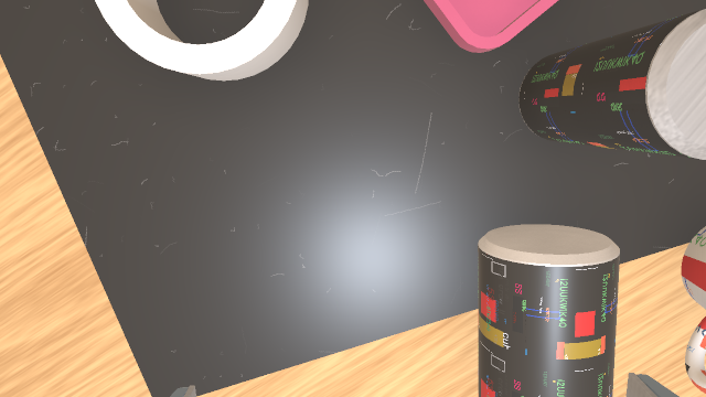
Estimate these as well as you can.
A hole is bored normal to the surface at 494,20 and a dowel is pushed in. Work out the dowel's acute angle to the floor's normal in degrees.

0°.

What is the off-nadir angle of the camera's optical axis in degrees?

10°.

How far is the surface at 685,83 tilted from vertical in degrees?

90°.

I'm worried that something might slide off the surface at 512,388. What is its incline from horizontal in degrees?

47°.

